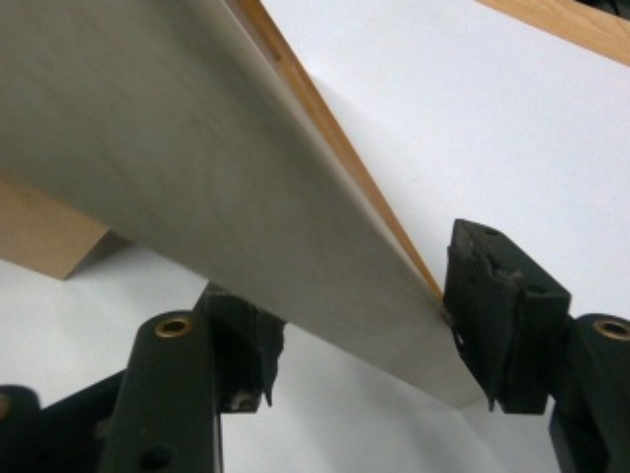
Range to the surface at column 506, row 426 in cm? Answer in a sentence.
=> From the lens, the surface at column 506, row 426 is about 16.1cm away.
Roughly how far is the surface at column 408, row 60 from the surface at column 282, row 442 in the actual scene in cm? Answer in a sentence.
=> The straight-line distance between the surface at column 408, row 60 and the surface at column 282, row 442 is 27.1cm.
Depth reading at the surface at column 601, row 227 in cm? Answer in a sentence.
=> The distance between the lens and the surface at column 601, row 227 is 21.2cm.
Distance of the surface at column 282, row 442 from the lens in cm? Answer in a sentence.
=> Judging by eye, the surface at column 282, row 442 is 16.6cm from the camera.
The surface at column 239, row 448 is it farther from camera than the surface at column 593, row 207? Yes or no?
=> No
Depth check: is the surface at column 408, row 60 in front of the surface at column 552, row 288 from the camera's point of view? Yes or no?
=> No
